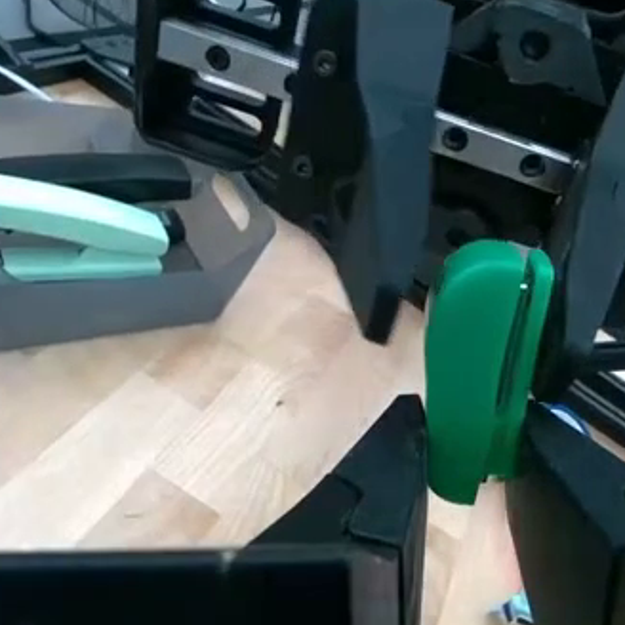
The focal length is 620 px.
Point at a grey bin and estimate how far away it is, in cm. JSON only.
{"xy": [77, 292], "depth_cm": 33.6}
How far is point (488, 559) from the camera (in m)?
0.407
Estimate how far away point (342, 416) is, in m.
0.434
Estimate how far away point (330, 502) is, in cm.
6.9
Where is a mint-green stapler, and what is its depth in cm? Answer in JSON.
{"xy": [77, 218], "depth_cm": 36.4}
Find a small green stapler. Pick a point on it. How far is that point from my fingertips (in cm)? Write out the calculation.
Where the fingertips would meet: at (460, 417), depth: about 11.0 cm
Small green stapler: at (484, 368), depth: about 9.0 cm
Forward = object depth - fingertip depth = 9.0 - 11.0 = -2.0 cm
Right of the fingertips: about 0.2 cm
Down from the fingertips: about -1.1 cm
Distance = sqrt(forward^2 + right^2 + down^2) = sqrt((-2.0)^2 + 0.2^2 + (-1.1)^2) = 2.3 cm
